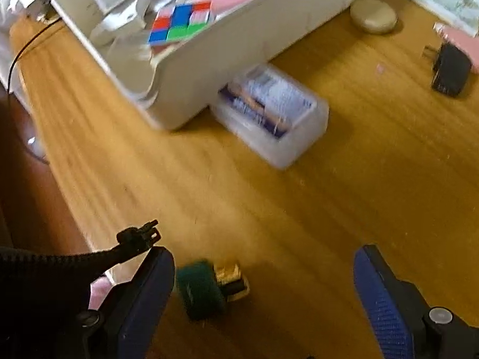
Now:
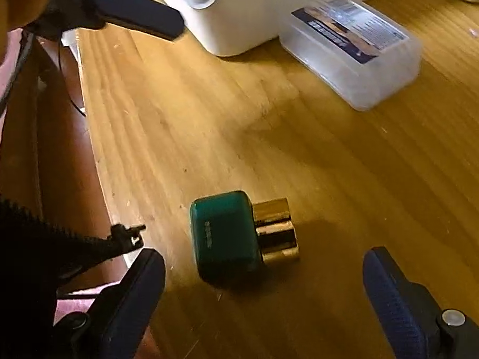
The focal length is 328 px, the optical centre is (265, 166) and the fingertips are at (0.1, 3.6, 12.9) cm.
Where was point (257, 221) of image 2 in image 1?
[218, 278]
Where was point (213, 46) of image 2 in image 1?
[157, 125]
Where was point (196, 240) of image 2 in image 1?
[181, 293]
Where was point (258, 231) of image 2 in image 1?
[219, 284]
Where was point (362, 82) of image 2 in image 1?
[281, 147]
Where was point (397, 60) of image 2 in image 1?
[307, 127]
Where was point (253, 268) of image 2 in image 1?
[222, 307]
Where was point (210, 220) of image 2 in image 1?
[188, 283]
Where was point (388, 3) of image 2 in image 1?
[301, 50]
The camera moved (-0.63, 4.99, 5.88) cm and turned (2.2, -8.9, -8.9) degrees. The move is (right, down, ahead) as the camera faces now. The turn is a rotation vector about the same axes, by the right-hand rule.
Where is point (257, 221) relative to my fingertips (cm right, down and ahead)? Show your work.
Same point in image 1: (218, 278)
Lens distortion: too large to triangulate
Depth ≈ 13.8 cm
Right of the camera = (x - centre x) * depth / focal length = (257 - 265) * 13.8 / 328 = -0.3 cm
Down from the camera = (y - centre y) * depth / focal length = (221 - 166) * 13.8 / 328 = 2.3 cm
From the fingertips = (right, down, depth) - fingertips = (-0.3, 2.3, 13.8) - (0.1, 3.6, 12.9) = (-0.4, -1.3, 0.9) cm
Between the fingers? maybe
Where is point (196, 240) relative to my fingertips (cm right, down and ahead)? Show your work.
Same point in image 1: (181, 293)
Lens distortion: too large to triangulate
Depth ≈ 13.3 cm
Right of the camera = (x - centre x) * depth / focal length = (196 - 265) * 13.3 / 328 = -2.8 cm
Down from the camera = (y - centre y) * depth / focal length = (240 - 166) * 13.3 / 328 = 3.0 cm
From the fingertips = (right, down, depth) - fingertips = (-2.8, 3.0, 13.3) - (0.1, 3.6, 12.9) = (-2.9, -0.6, 0.4) cm
Between the fingers? maybe
